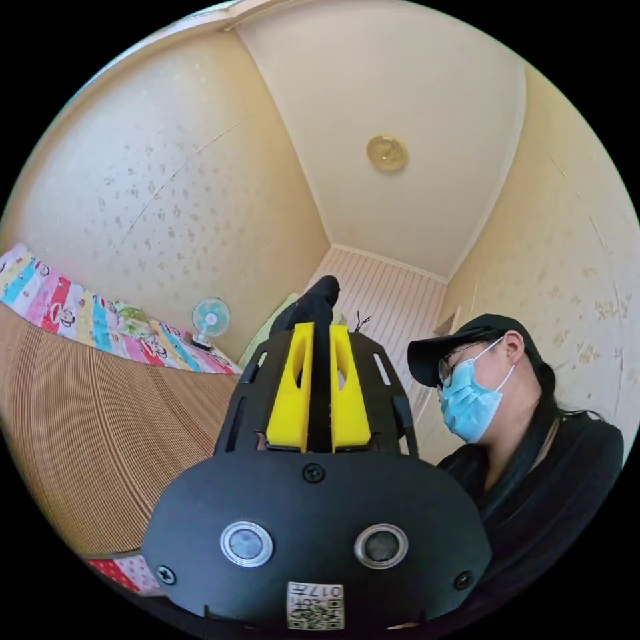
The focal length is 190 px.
Q: Where in the image do you see the small fan, and how far from the camera (in metres)? (Use "None" if it's out of view.)
A: [211, 321], 2.0 m
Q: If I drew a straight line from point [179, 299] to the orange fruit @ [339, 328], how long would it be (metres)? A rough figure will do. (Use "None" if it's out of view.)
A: None
